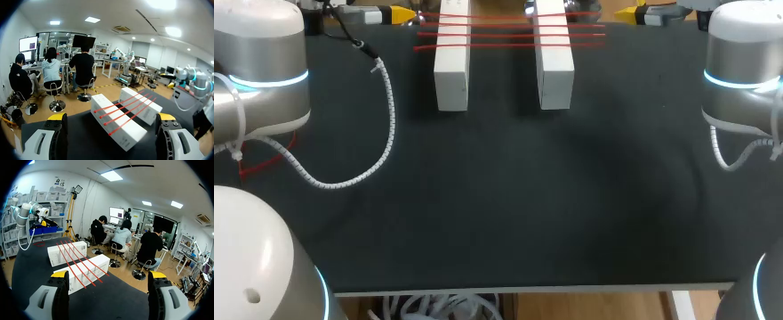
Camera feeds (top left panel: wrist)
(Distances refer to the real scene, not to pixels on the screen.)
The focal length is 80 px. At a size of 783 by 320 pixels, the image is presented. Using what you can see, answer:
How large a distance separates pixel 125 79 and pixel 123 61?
77.6 cm

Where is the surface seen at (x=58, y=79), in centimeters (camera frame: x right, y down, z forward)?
(-78.0, -1.2, 106.6)

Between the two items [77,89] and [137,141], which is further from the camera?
[77,89]

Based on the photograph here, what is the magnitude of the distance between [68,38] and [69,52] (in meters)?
3.17

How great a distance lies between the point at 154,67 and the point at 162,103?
201.30 inches

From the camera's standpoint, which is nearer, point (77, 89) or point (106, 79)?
point (77, 89)

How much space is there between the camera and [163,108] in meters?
0.49

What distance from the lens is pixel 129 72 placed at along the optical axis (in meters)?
5.07

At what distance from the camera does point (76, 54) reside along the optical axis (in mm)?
1346

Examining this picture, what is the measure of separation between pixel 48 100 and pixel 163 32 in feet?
15.25

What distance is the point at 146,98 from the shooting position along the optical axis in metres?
0.40

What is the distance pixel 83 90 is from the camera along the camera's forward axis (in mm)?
2089

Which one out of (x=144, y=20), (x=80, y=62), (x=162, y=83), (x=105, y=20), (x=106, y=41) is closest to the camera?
(x=80, y=62)

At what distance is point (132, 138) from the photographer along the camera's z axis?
173 millimetres

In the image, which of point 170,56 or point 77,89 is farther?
point 170,56

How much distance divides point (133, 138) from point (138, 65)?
2721mm

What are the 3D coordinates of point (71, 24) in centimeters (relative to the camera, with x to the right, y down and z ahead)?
(-210.4, -318.5, 320.2)

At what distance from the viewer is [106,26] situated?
3.56m

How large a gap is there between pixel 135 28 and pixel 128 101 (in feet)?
12.76

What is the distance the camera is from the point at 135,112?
0.41 metres

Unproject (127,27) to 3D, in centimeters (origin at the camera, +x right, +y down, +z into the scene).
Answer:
(97.8, -264.2, 307.0)

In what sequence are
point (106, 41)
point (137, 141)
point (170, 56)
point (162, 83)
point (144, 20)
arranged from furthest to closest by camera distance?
point (106, 41), point (162, 83), point (170, 56), point (144, 20), point (137, 141)

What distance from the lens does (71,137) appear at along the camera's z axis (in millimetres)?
226
